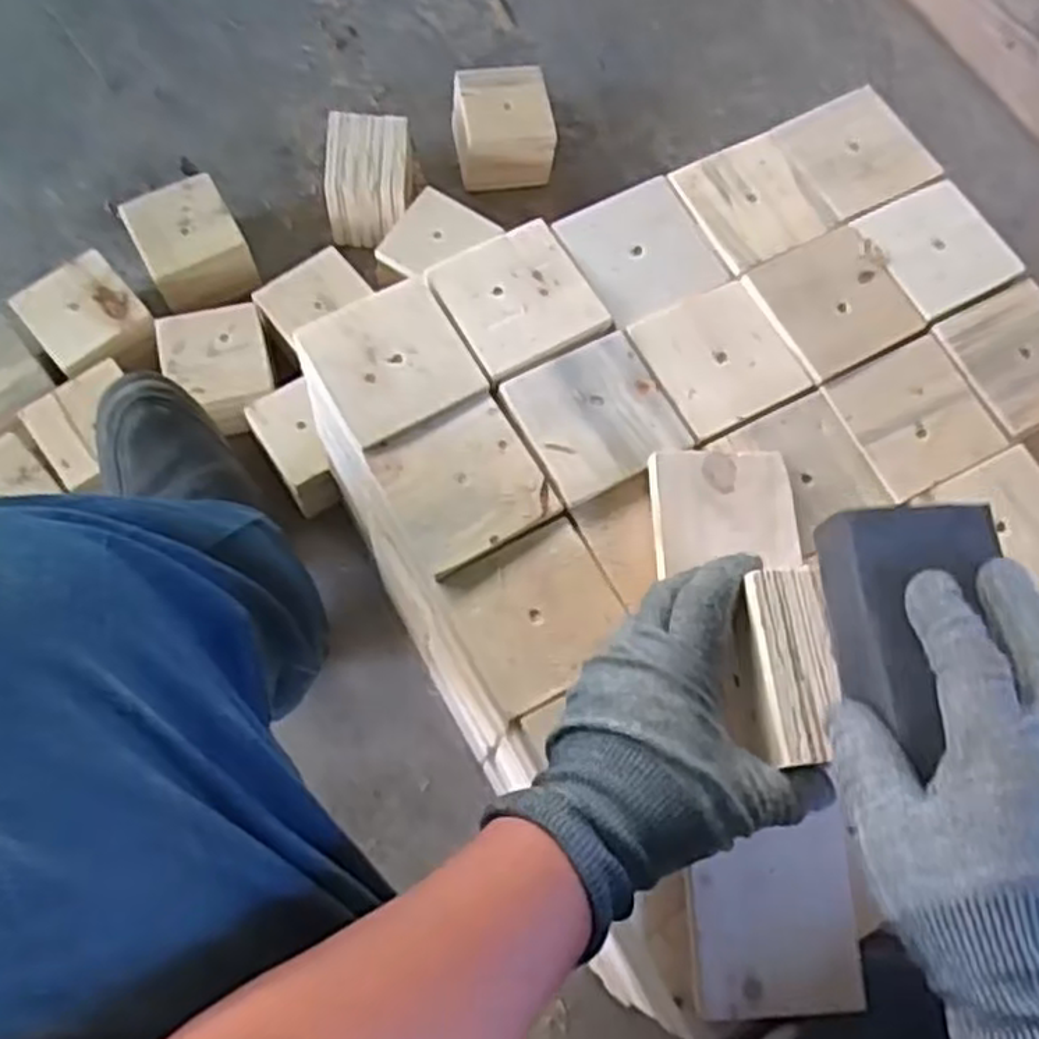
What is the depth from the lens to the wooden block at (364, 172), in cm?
94.6
